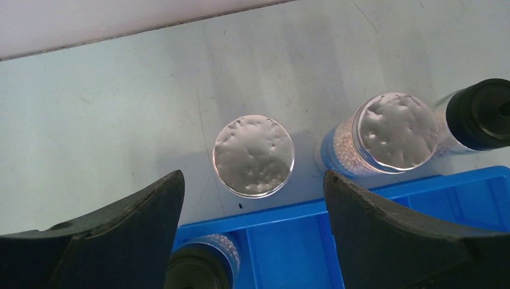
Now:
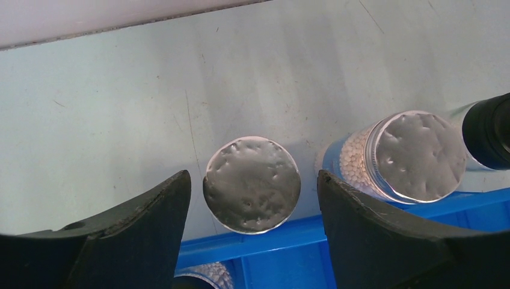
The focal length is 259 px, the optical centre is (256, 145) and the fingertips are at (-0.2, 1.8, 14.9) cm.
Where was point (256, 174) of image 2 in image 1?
[256, 146]
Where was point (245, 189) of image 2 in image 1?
[248, 158]
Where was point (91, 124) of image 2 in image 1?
[112, 118]
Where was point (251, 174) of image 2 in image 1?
[252, 145]
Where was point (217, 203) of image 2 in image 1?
[224, 170]
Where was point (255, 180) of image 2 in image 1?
[256, 150]
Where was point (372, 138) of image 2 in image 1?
[357, 117]
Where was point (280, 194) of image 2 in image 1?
[277, 163]
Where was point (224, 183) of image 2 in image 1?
[230, 153]
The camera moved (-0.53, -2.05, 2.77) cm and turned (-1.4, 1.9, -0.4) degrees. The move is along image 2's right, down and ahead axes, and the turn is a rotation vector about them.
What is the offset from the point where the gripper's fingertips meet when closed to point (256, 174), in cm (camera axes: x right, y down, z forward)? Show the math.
In image 1: (256, 146)
Lens distortion: small
Without the rotation = (256, 146) rotated by (1.4, -1.9, 0.4) degrees = (247, 140)
Disparity in y = 140 - 174 = -34 px
Pixels from centre = 140 - 145 = -5 px
Depth = (focal length * move down - pixels from centre * move ahead) / disparity = (259 * (-2.05) - (-5) * 2.77) / (-34) = (-530.95 - (-13.85)) / (-34) = -517.1 / (-34) = 15.2 cm
Right of the camera = (x - centre x) * depth / focal length = (256 - 256) * 15.2 / 259 = 0.0 cm
Down from the camera = (y - centre y) * depth / focal length = (174 - 145) * 15.2 / 259 = 1.7 cm
From the fingertips = (right, down, depth) - fingertips = (0.0, 1.7, 15.2) - (-0.2, 1.8, 14.9) = (0.2, -0.1, 0.3) cm
Between the fingers? yes
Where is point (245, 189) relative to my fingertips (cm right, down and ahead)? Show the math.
In image 1: (248, 158)
Lens distortion: small
Without the rotation = (248, 158) rotated by (1.4, -1.9, 0.4) degrees = (239, 152)
Disparity in y = 152 - 189 = -37 px
Pixels from centre = 152 - 145 = 7 px
Depth = (focal length * move down - pixels from centre * move ahead) / disparity = (259 * (-2.05) - 7 * 2.77) / (-37) = (-530.95 - 19.39) / (-37) = -550.34 / (-37) = 14.9 cm
Right of the camera = (x - centre x) * depth / focal length = (245 - 256) * 14.9 / 259 = -0.6 cm
Down from the camera = (y - centre y) * depth / focal length = (189 - 145) * 14.9 / 259 = 2.5 cm
From the fingertips = (right, down, depth) - fingertips = (-0.6, 2.5, 14.9) - (-0.2, 1.8, 14.9) = (-0.4, 0.7, 0.0) cm
Between the fingers? yes
